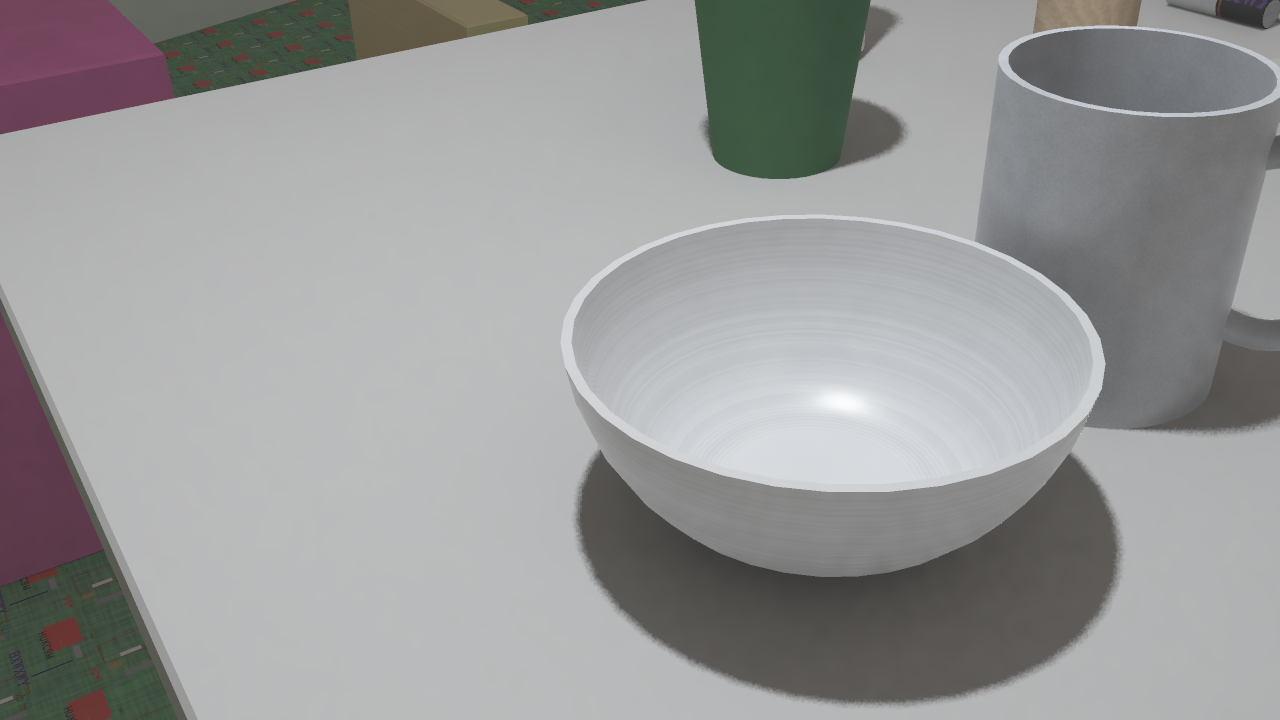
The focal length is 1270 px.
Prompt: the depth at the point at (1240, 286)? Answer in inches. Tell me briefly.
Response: Somewhere near 19.0 inches.

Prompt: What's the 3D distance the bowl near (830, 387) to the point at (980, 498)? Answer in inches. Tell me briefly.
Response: Close to 4.6 inches.

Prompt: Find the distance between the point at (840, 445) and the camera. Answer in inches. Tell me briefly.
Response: That's 15.5 inches.

